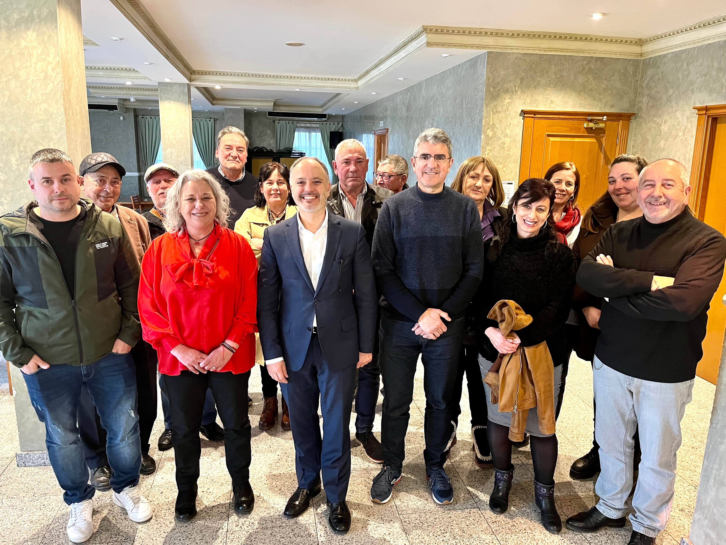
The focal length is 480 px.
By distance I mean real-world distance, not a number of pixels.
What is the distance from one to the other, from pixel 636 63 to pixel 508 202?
4.32 meters

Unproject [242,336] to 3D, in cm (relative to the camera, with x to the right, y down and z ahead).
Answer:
(-53, 28, 212)

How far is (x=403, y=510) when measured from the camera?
7.80ft

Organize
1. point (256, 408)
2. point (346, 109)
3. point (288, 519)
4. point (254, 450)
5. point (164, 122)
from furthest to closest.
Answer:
point (346, 109), point (164, 122), point (256, 408), point (254, 450), point (288, 519)

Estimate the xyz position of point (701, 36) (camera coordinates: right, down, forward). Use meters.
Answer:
(3.18, -2.21, 4.53)

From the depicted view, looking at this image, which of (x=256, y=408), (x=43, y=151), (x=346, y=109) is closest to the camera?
(x=43, y=151)

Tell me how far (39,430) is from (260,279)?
166 cm

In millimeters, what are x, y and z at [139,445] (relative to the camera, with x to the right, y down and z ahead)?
(-1056, 816, 2275)

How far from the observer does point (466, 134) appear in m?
5.82

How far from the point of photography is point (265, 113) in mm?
13609

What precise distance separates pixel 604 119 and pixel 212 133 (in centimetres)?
1109

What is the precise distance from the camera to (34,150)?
2.58 metres

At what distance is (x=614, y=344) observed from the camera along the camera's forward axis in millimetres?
2068

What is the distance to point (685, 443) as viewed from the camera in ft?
10.0

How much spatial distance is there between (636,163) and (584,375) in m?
2.19

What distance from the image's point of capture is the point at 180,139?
818 cm

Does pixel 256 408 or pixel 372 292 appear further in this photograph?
pixel 256 408

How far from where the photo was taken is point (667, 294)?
5.96ft

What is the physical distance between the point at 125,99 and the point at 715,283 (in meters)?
13.1

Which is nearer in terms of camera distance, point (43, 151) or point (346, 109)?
point (43, 151)

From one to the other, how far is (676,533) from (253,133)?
13353 mm

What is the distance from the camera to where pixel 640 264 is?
1993 millimetres

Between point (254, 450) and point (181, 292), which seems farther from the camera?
point (254, 450)
